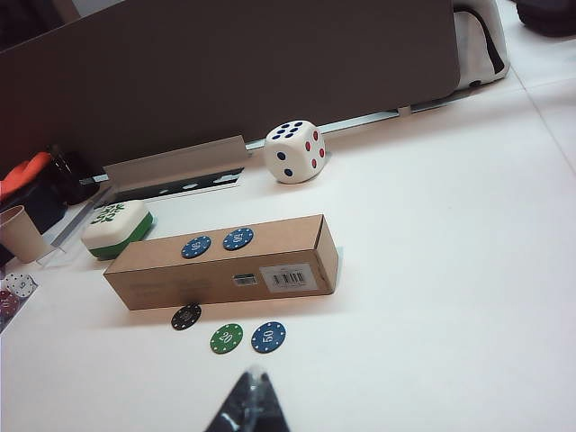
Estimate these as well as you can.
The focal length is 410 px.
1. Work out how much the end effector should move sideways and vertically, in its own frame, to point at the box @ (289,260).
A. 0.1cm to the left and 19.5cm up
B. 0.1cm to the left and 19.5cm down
B
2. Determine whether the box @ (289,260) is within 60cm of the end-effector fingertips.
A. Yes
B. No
A
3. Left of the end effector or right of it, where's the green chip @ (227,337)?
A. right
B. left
B
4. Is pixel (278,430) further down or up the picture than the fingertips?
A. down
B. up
A
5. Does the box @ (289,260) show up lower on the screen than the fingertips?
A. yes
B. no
B
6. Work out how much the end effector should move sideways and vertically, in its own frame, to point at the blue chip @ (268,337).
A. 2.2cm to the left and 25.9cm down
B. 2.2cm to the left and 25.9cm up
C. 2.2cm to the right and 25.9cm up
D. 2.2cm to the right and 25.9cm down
A
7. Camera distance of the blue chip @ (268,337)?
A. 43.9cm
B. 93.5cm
A
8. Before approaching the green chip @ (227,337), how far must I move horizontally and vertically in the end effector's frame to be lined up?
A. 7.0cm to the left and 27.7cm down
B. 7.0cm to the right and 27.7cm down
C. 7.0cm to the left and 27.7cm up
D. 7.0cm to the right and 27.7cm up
A
